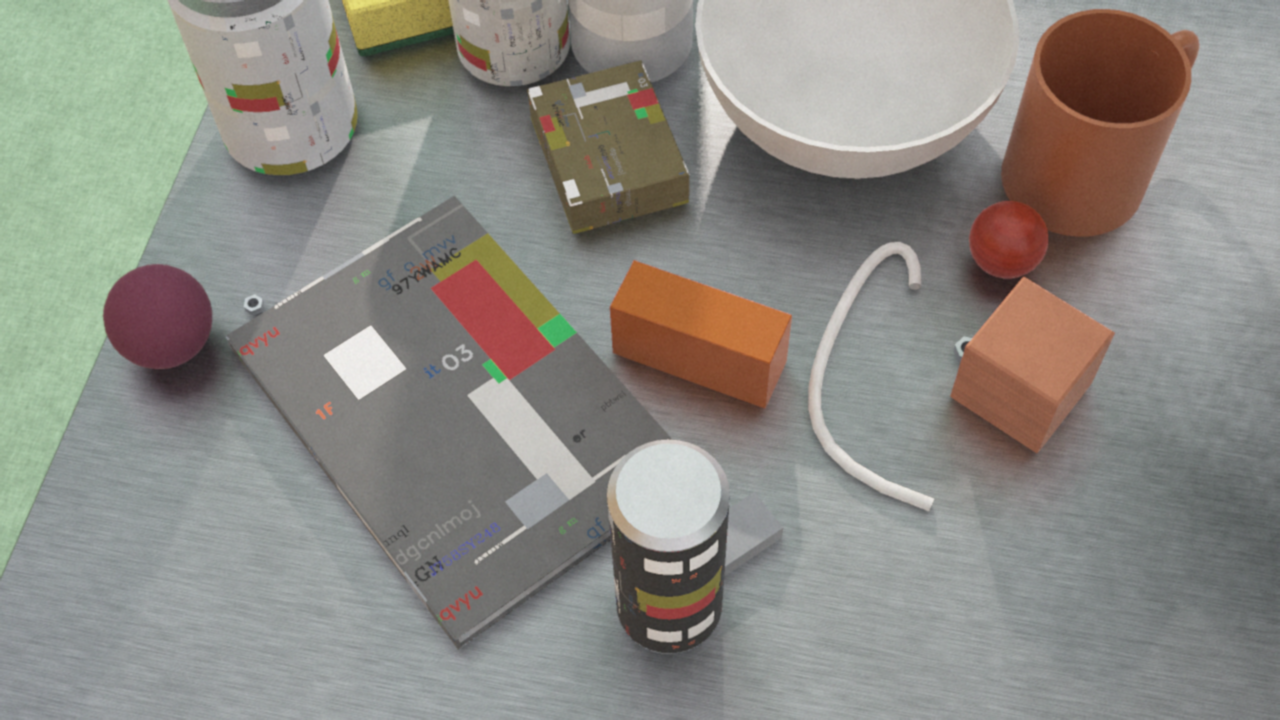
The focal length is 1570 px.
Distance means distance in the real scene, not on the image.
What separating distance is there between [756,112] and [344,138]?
0.24m

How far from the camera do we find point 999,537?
2.647 ft

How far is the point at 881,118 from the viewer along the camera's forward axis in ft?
3.09

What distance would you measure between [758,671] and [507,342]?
22.4 cm

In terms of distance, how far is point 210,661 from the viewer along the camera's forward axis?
2.562 feet

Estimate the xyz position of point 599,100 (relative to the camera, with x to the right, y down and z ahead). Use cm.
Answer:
(-2.4, -15.2, 92.1)

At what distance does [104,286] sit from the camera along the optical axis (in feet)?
6.07

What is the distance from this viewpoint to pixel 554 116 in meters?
0.92

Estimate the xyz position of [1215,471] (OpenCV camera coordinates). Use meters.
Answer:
(0.301, 0.058, 0.823)

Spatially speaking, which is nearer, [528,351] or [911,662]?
[911,662]

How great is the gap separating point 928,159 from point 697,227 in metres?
0.14

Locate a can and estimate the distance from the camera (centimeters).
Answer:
(668, 544), 66.5 centimeters

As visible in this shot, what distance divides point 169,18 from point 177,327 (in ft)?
4.46

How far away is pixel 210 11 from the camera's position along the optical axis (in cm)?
81.2

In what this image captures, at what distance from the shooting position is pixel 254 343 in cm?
85.8

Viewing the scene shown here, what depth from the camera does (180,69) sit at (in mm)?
2018

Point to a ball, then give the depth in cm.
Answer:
[157,316], 82.3 cm

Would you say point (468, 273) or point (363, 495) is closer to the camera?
point (363, 495)

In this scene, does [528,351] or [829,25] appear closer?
[528,351]
